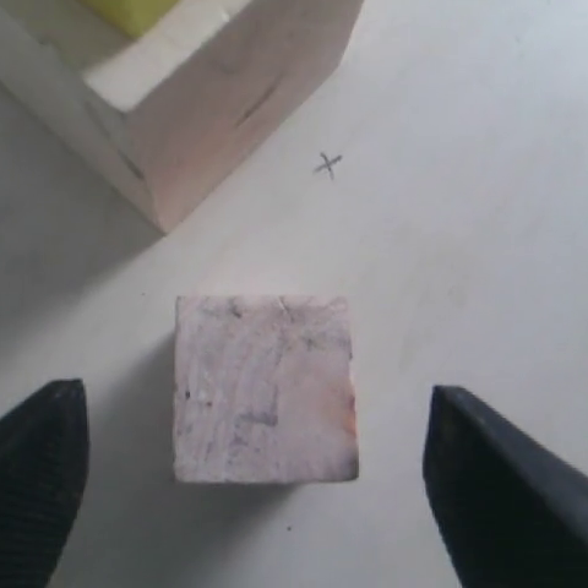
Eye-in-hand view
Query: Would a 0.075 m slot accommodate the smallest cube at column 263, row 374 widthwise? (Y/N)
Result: Y.
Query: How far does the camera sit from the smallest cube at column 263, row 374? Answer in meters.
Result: 0.128 m.
